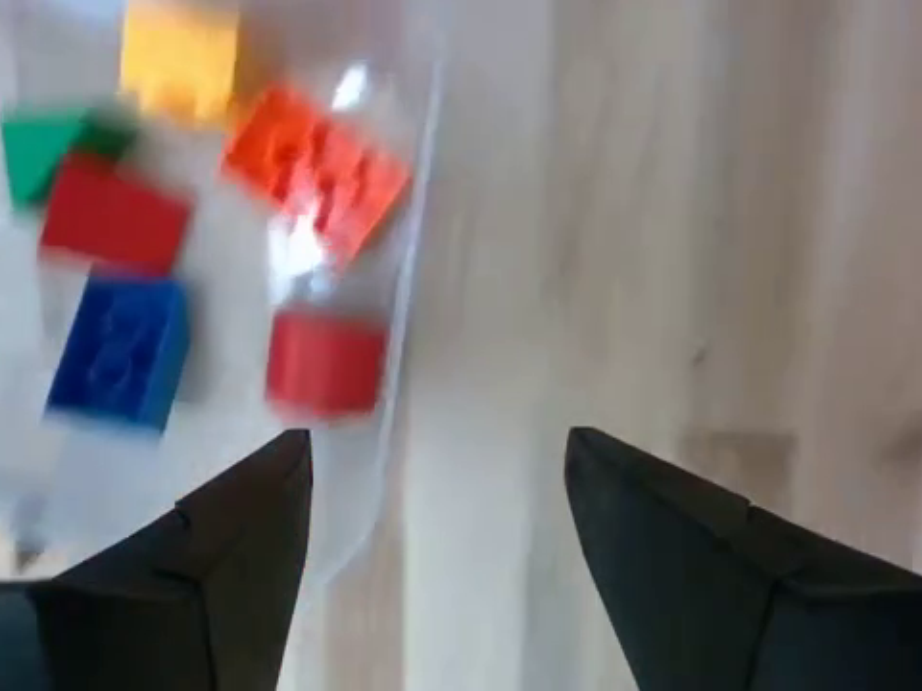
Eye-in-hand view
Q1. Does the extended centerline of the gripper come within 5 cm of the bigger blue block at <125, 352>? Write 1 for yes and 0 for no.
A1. 0

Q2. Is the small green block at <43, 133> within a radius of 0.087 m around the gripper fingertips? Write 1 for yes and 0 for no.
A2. 0

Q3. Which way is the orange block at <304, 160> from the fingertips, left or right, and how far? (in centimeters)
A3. left: 3.3 cm

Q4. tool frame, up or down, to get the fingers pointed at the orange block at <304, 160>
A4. up

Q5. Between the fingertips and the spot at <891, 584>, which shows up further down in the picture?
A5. the spot at <891, 584>

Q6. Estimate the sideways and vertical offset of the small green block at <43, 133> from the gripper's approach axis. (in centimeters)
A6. left: 10.9 cm, up: 5.3 cm

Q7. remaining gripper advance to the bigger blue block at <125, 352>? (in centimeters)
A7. ~8.8 cm

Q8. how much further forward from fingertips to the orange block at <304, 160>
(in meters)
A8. ~0.094 m

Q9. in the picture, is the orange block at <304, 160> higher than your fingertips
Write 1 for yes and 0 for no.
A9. 1

